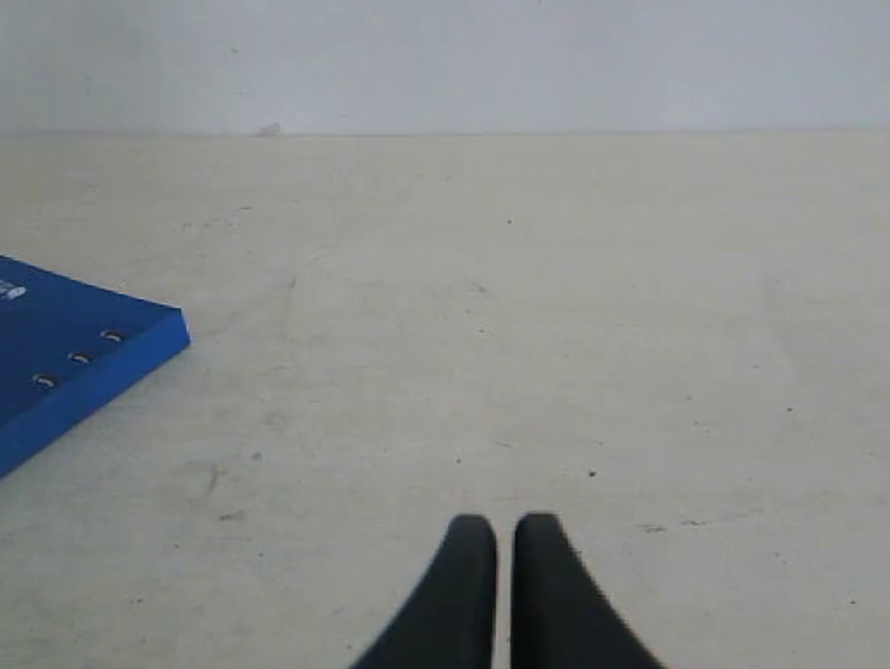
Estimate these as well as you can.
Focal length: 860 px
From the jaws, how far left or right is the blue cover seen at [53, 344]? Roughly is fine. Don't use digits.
left by two hundred thirteen millimetres
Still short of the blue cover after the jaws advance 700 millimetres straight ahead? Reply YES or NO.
NO
